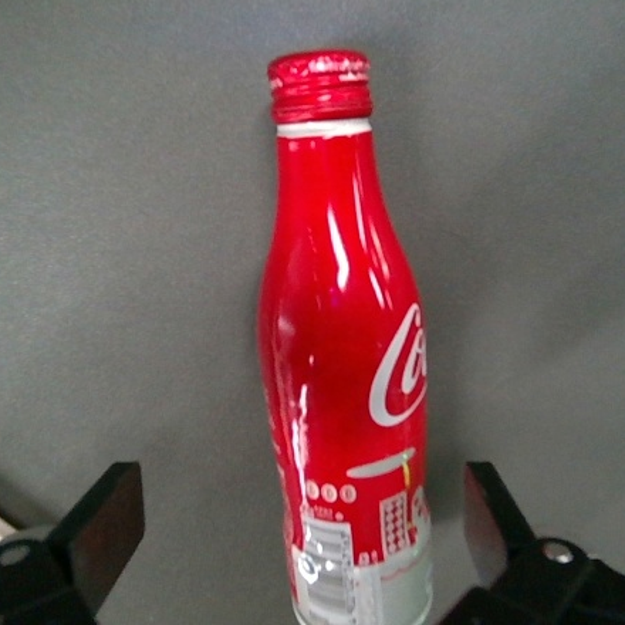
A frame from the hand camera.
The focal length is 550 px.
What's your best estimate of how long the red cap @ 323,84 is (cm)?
2.5 centimetres
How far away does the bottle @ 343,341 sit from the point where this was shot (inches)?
5.7 inches
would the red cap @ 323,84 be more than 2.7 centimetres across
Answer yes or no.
no
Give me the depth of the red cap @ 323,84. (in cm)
13.9 centimetres
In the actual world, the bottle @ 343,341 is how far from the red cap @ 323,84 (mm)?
66 millimetres
